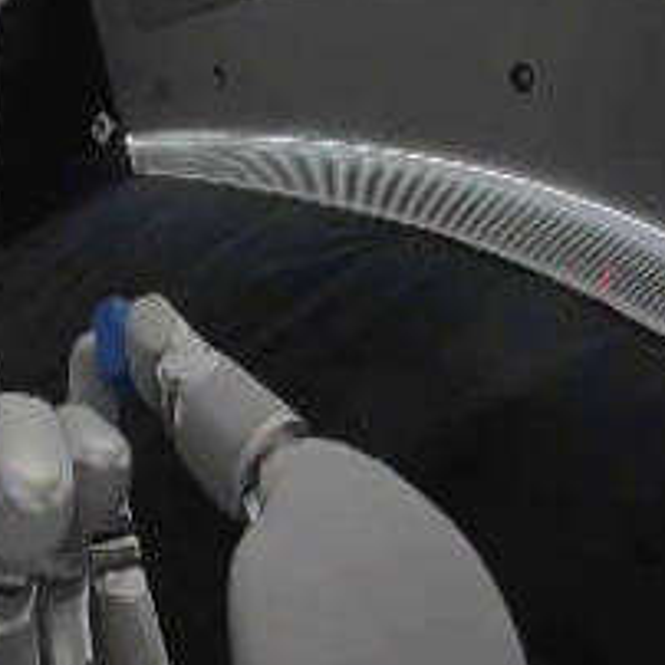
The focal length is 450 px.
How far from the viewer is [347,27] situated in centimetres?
156.3

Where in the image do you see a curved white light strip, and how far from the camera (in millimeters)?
(488, 225), 1503 millimeters

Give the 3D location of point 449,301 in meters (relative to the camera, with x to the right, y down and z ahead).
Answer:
(0.353, -0.081, 1.369)

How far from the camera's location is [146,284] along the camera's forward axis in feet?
5.723

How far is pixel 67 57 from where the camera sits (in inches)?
102.62

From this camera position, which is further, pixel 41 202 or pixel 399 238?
pixel 41 202

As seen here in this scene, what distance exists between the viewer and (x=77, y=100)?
273.6 centimetres

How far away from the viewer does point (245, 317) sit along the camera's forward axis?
1.471 metres

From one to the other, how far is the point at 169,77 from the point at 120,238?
2.929ft

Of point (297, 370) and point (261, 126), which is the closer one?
point (297, 370)

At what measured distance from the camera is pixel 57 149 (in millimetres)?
2683

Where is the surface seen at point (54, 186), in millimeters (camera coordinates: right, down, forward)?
(-1883, -933, 2710)

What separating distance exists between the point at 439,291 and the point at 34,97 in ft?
9.135

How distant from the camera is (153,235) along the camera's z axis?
215.4cm

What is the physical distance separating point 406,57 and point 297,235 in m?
0.703

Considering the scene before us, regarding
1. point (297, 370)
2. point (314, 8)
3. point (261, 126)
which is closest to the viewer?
point (297, 370)

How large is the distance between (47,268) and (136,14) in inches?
55.10

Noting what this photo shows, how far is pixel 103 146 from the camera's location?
9.734 feet
